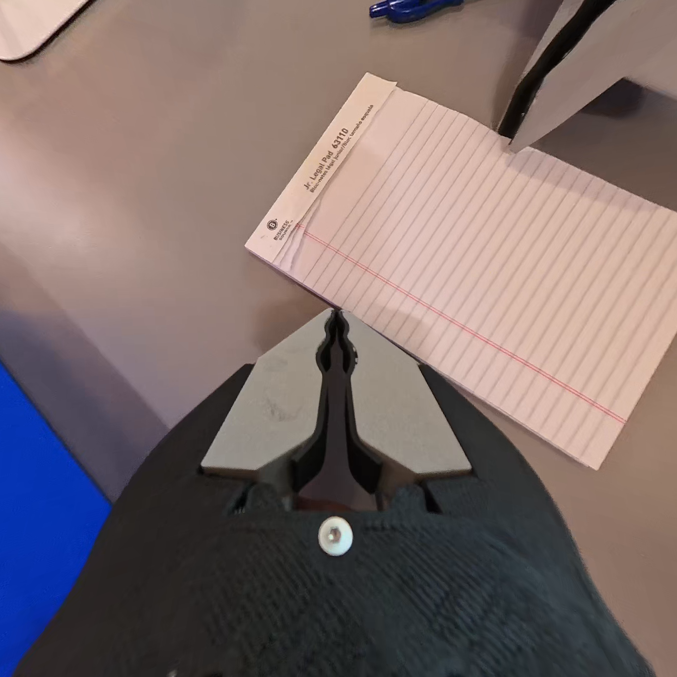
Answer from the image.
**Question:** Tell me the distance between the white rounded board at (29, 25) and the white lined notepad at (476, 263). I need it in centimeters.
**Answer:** 36.1 centimeters

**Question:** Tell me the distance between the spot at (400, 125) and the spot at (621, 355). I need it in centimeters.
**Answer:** 16.8 centimeters

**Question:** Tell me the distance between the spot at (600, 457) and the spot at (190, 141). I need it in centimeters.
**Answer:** 28.7 centimeters

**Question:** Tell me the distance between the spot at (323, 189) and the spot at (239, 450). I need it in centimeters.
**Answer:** 15.1 centimeters

